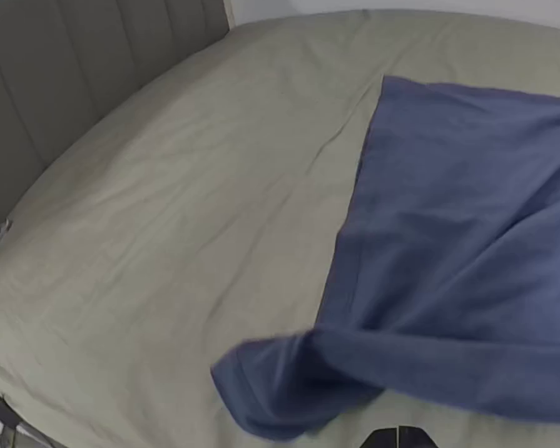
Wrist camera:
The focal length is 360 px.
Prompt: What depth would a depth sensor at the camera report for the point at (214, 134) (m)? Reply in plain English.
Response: It's roughly 0.456 metres from the lens.

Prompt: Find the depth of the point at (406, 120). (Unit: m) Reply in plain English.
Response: It's about 0.379 metres away.

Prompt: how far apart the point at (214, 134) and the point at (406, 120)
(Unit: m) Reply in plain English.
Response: Close to 0.237 metres.

